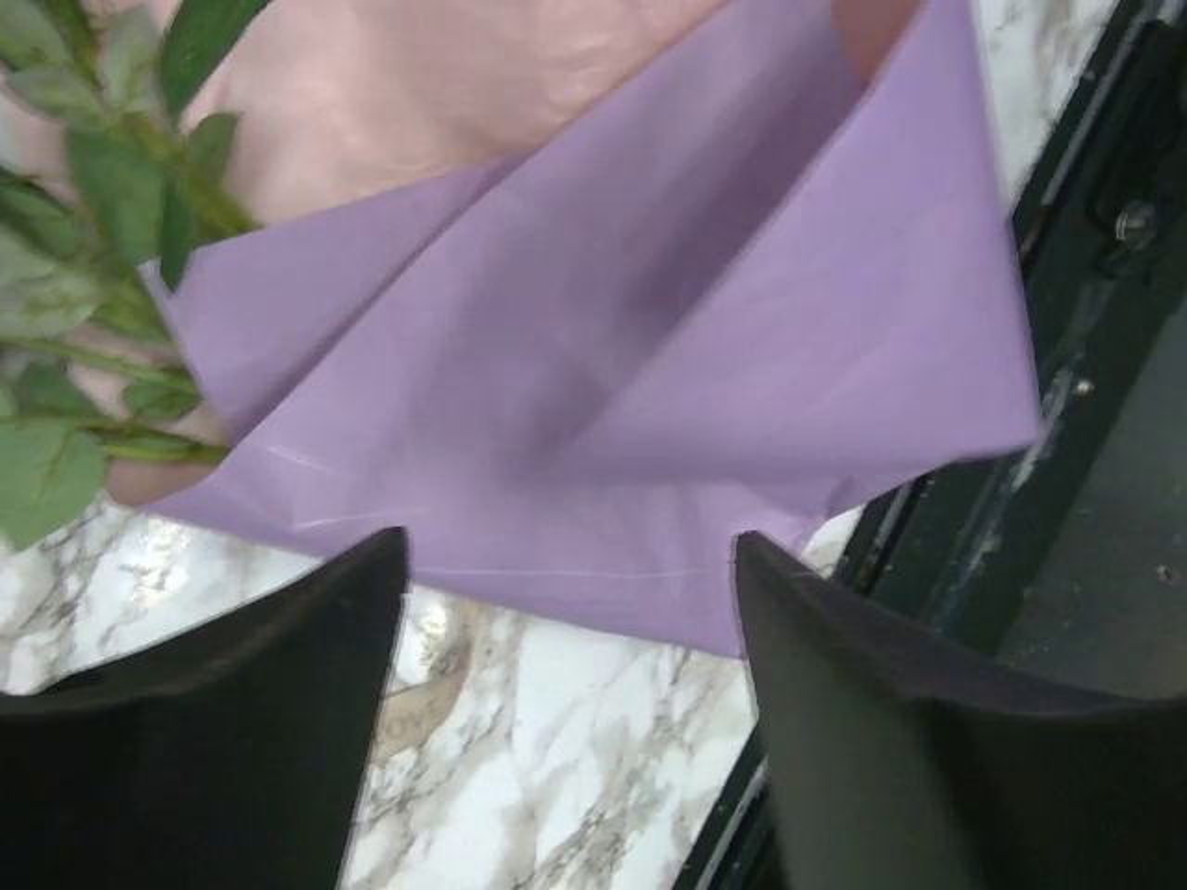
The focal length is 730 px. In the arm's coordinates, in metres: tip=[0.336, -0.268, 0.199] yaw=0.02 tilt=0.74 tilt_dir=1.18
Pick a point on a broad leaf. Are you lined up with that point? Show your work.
Broad leaf: at (51, 464)
Where the gripper would land if lowered vertically: (460, 436)
Error right in the image ≈ -0.131 m
Error up in the image ≈ -0.002 m
Image right, in the arm's axes = (cos(yaw), sin(yaw)) = (cos(0.02), sin(0.02)) = (1.000, 0.020)
Image up, in the arm's axes = (-sin(yaw), cos(yaw)) = (-0.020, 1.000)
Move = error right · image right + error up · image up = -0.131 · (1.000, 0.020) + (-0.002) · (-0.020, 1.000) = (-0.131, -0.005) m
Target = tip + move = (0.336, -0.268) + (-0.131, -0.005) = (0.205, -0.273) m
Distance to move = √((-0.131)² + (-0.005)²) = 0.131 m
Lined up (within 0.02 m)? 0.131 ≥ 0.02, so no
